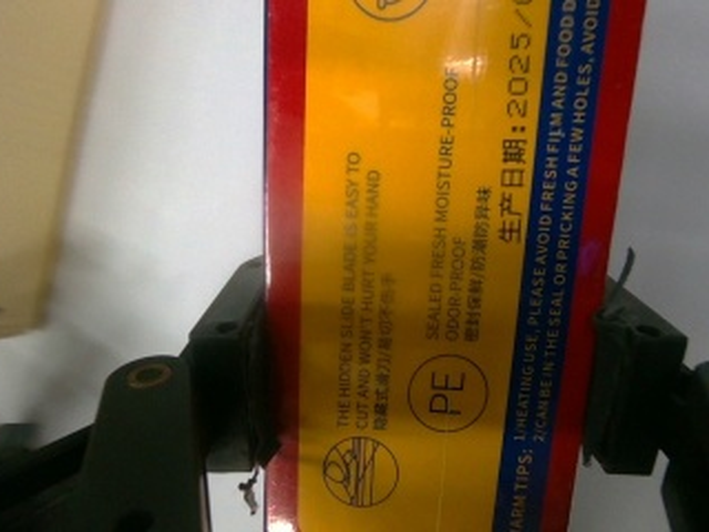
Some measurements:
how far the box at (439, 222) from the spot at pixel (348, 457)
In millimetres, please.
Roughly 43 mm.
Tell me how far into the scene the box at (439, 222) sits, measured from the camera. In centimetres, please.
About 7.5 cm.
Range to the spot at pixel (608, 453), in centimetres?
Maybe 7.5 cm.
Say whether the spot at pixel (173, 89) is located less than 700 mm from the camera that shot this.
Yep.
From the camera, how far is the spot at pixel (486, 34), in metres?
0.068 m.
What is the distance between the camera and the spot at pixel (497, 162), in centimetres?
7.2 cm.
